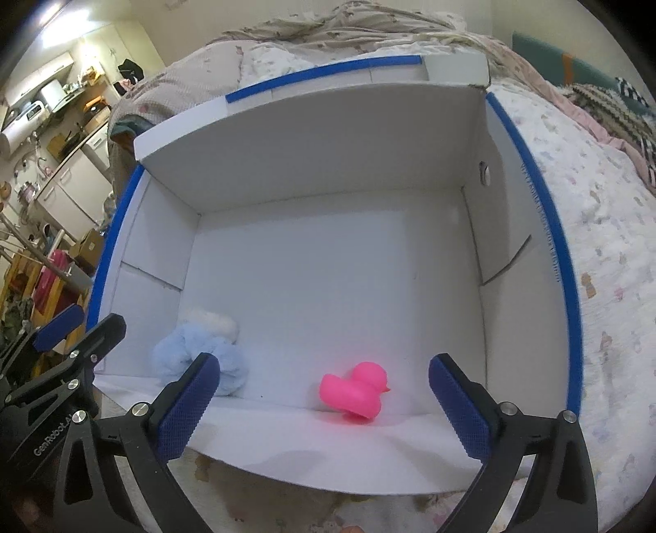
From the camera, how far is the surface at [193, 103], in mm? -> Around 418 mm
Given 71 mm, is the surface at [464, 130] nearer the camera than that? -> No
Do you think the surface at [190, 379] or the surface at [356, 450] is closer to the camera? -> The surface at [190, 379]
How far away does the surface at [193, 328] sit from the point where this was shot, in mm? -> Around 202 mm
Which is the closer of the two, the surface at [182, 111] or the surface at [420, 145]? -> The surface at [420, 145]
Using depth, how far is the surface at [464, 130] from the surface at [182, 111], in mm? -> Around 561 mm
